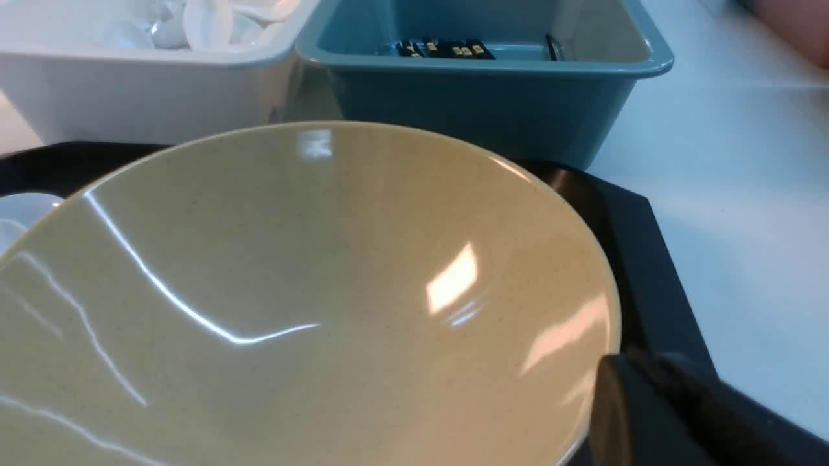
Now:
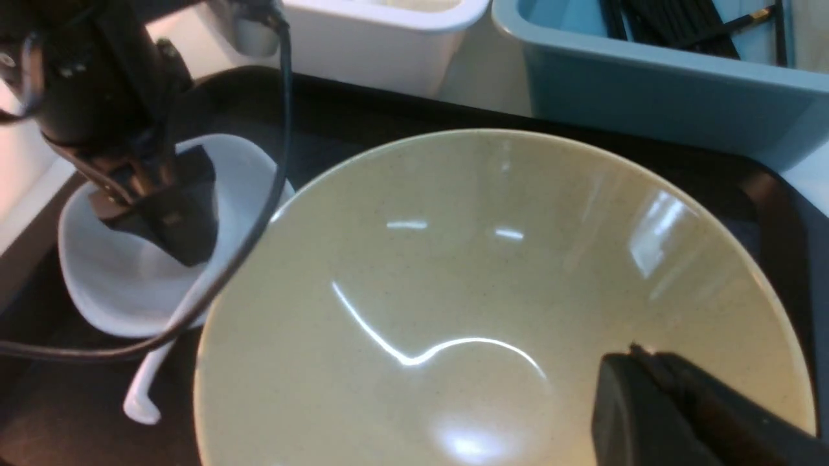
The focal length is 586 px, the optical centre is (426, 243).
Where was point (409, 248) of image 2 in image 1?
[228, 251]
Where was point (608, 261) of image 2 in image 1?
[428, 231]
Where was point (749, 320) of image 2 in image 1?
[549, 231]
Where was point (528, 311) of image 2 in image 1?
[363, 300]
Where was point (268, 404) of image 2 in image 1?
[48, 399]
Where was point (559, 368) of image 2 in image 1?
[400, 347]
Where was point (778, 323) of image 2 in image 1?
[570, 220]
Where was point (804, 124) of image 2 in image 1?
[582, 115]
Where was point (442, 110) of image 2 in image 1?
hidden
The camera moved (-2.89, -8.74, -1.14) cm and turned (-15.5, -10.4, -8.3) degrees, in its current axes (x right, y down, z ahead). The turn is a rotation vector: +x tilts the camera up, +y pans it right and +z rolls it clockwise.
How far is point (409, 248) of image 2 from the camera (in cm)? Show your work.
Match in image 1: (228, 251)
Lens distortion: small
Without the rotation = (228, 251) rotated by (15.5, 10.4, 8.3) degrees = (348, 71)
Parallax in y = 71 - 248 = -177 px
Pixels from centre = 71 - 243 = -172 px
Depth = (focal length × move down - pixels from centre × move ahead) / parallax = (586 × (-8.74) - (-172) × (-1.14)) / (-177) = (-5121.64 - 196.08) / (-177) = -5317.72 / (-177) = 30.0 cm
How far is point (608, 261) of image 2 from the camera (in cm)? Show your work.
Match in image 1: (428, 231)
Lens distortion: small
Without the rotation = (428, 231) rotated by (15.5, 10.4, 8.3) degrees = (552, 74)
Parallax in y = 74 - 261 = -187 px
Pixels from centre = 74 - 243 = -169 px
Depth = (focal length × move down - pixels from centre × move ahead) / parallax = (586 × (-8.74) - (-169) × (-1.14)) / (-187) = (-5121.64 - 192.66) / (-187) = -5314.3 / (-187) = 28.4 cm
